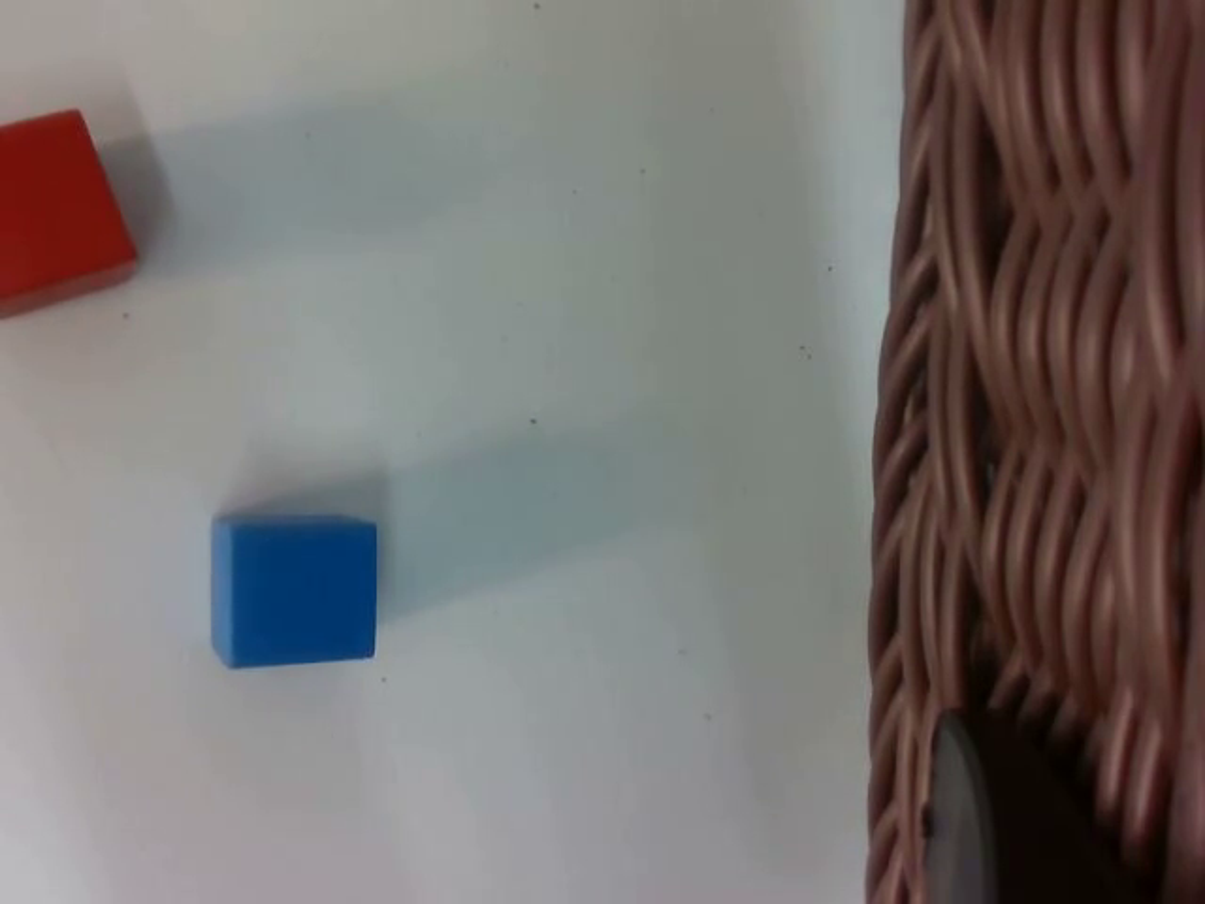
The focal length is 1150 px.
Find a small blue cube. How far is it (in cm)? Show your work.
Pixel: (294, 594)
Edges: (294, 515), (294, 663)
Size in pixels = 663 - 515 = 148 px
True size ≈ 3.0 cm
Depth = focal length * true size / size in pixels = 1150 * 3.0 / 148 = 23.3 cm
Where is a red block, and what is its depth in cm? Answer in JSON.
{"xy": [61, 209], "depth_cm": 21.4}
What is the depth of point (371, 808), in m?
0.266
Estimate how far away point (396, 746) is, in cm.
26.8
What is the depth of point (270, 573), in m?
0.229
